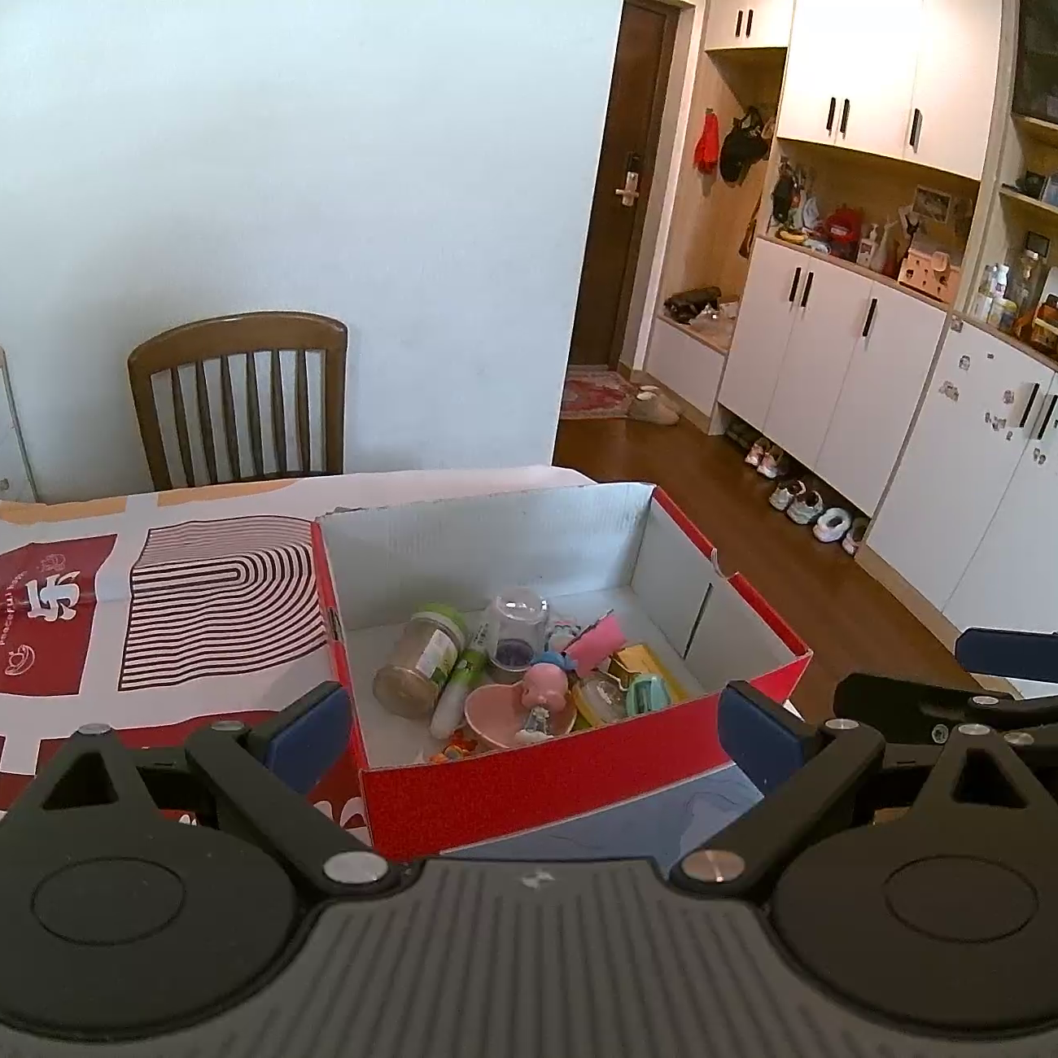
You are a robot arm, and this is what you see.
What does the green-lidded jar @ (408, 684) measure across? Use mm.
41
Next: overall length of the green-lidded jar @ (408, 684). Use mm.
85
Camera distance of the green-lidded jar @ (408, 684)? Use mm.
383
